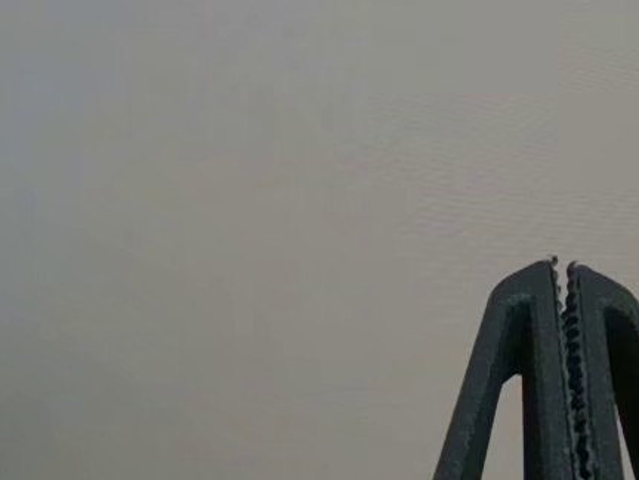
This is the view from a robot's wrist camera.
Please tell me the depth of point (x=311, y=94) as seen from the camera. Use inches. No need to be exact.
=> 19 in
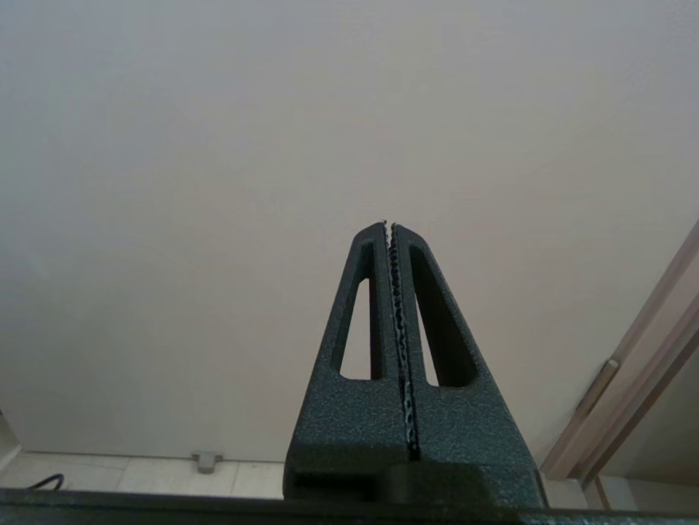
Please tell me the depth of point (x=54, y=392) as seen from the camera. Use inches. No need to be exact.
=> 27 in
